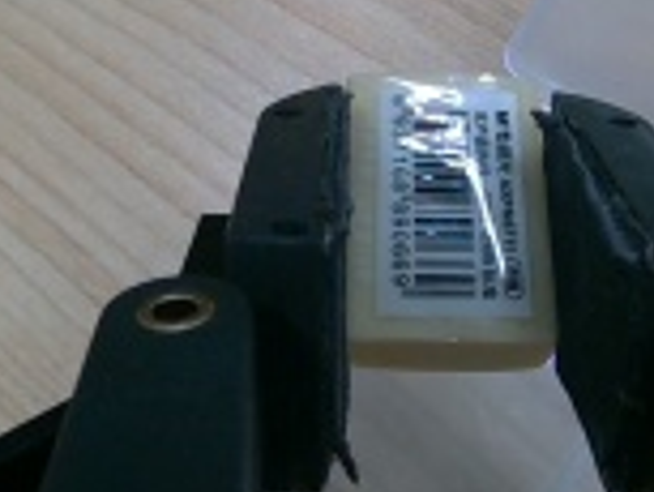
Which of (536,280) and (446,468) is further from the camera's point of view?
(446,468)

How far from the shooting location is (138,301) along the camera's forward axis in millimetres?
75

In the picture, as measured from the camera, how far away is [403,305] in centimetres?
9.3

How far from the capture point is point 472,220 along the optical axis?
3.80 inches

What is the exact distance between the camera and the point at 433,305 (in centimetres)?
9.3

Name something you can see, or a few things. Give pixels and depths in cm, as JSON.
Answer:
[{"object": "barcode label", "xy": [450, 224], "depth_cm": 9.6}]

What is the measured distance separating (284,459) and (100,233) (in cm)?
7.9

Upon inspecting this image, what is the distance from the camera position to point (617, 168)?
0.279ft

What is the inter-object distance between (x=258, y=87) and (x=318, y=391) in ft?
0.308

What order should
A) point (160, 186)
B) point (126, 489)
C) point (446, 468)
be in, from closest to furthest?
point (126, 489) < point (446, 468) < point (160, 186)

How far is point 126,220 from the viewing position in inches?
6.09

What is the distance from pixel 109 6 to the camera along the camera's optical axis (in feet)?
0.572

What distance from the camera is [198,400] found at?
0.213 ft

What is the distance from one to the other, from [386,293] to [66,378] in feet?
0.225

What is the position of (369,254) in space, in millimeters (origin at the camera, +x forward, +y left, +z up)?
(95, -4, -1)

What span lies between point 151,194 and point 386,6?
0.057 m

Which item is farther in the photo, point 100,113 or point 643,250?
point 100,113

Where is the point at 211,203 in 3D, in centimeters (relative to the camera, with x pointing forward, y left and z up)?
(15.6, 1.9, 0.7)
